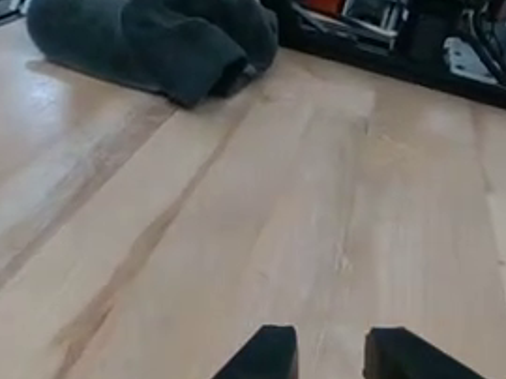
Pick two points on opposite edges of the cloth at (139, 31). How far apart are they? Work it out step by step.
Physical span ≈ 20.1 cm
Edge pixels: (31, 6), (270, 62)
Span in the image = √((270 - 31)² + (62 - 6)²) = 245 px
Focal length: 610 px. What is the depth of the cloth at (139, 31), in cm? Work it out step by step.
Distance = focal length · physical span / span in the image = 610 · 20.1 / 245 = 50.0 cm
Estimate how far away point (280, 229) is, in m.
0.351
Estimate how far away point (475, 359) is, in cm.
29.2
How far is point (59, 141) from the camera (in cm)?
37.9
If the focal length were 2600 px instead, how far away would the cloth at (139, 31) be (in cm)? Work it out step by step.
Distance = focal length · physical span / span in the image = 2600 · 20.1 / 245 = 213.3 cm
